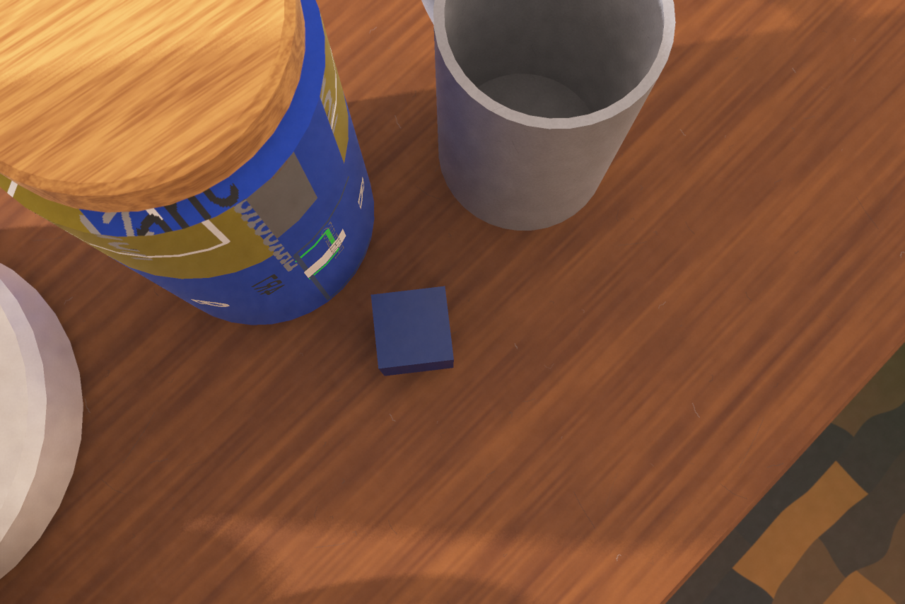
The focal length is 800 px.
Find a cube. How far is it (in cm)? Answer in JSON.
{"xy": [412, 331], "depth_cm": 27.7}
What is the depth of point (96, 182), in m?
0.16
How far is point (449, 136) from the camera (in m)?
0.26
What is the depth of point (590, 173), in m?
0.26
